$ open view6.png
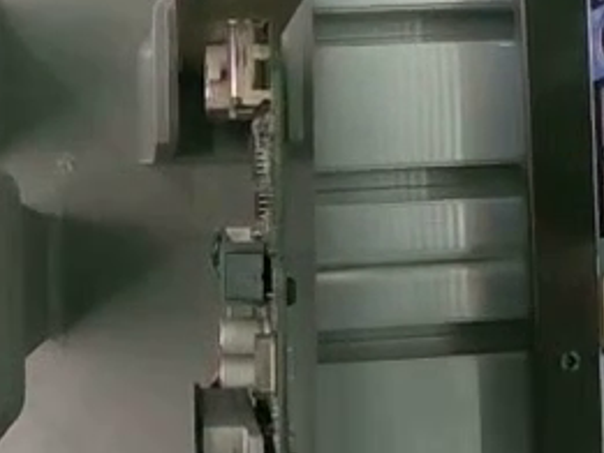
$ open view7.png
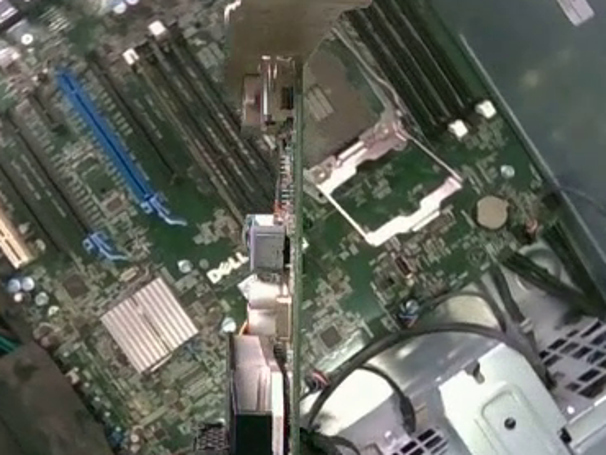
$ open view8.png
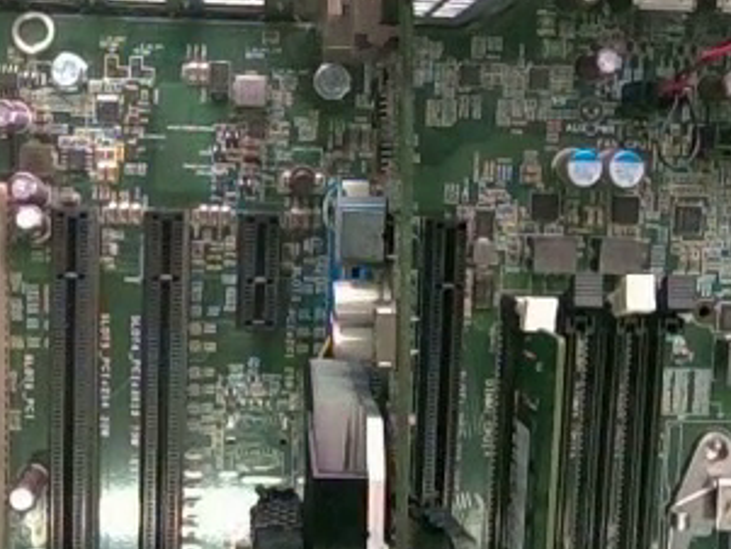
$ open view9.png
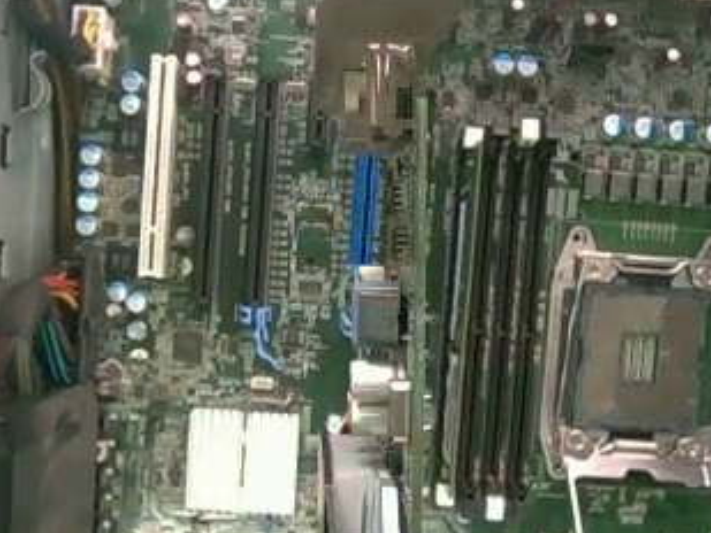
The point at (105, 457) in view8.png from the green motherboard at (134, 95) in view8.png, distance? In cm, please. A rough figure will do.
8 cm.
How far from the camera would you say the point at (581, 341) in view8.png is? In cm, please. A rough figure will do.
22 cm.
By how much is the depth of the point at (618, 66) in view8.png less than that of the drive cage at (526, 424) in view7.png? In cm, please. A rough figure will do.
11 cm.
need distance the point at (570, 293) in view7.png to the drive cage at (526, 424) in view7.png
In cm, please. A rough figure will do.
13 cm.
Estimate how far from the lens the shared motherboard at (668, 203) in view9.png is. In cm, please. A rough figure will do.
37 cm.
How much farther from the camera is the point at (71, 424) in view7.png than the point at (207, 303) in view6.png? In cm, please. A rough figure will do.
10 cm.
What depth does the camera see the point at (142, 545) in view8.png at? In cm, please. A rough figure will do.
22 cm.
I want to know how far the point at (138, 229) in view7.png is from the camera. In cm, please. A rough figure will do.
38 cm.
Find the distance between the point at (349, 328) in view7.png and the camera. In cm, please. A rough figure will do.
40 cm.
